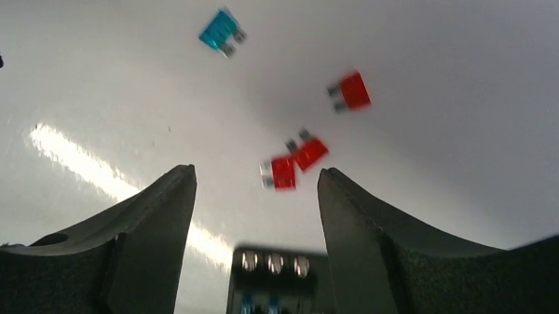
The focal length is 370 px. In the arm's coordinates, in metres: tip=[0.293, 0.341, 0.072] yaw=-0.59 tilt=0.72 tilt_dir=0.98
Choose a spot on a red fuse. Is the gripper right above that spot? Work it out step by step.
Red fuse: pixel (348, 94)
Going straight down, the gripper lands at: (253, 146)
Gap right in the image ~ 0.052 m
Gap up in the image ~ 0.029 m
Image right, in the arm's axes = (cos(yaw), sin(yaw)) = (cos(-0.59), sin(-0.59)) = (0.831, -0.556)
Image up, in the arm's axes = (-sin(yaw), cos(yaw)) = (0.556, 0.831)
Move = gap right * image right + gap up * image up = 0.052 * (0.831, -0.556) + 0.029 * (0.556, 0.831) = (0.059, -0.005) m
Target = tip + move = (0.293, 0.341) + (0.059, -0.005) = (0.352, 0.336) m
Distance to move = sqrt(0.059**2 + (-0.005)**2) = 0.059 m
Lined up (within 0.02 m)? 0.059 >= 0.02, so no
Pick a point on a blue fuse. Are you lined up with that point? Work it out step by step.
Blue fuse: pixel (224, 27)
Going straight down, the gripper lands at: (253, 146)
Gap right in the image ~ -0.014 m
Gap up in the image ~ 0.064 m
Image right, in the arm's axes = (cos(yaw), sin(yaw)) = (cos(-0.59), sin(-0.59)) = (0.831, -0.556)
Image up, in the arm's axes = (-sin(yaw), cos(yaw)) = (0.556, 0.831)
Move = gap right * image right + gap up * image up = -0.014 * (0.831, -0.556) + 0.064 * (0.556, 0.831) = (0.024, 0.061) m
Target = tip + move = (0.293, 0.341) + (0.024, 0.061) = (0.317, 0.402) m
Distance to move = sqrt(0.024**2 + 0.061**2) = 0.066 m
Lined up (within 0.02 m)? 0.066 >= 0.02, so no
